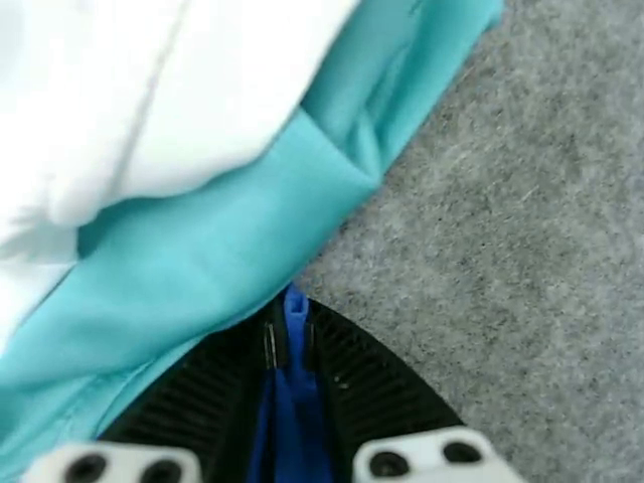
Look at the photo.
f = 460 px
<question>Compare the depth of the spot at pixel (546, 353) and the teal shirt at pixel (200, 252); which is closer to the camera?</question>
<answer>the teal shirt at pixel (200, 252)</answer>
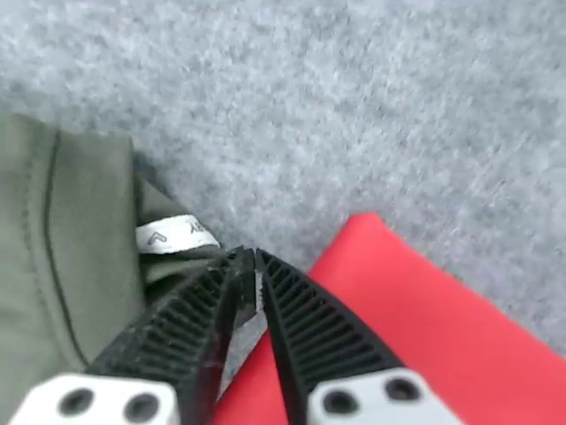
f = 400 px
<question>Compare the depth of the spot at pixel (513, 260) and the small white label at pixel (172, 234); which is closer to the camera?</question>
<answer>the small white label at pixel (172, 234)</answer>
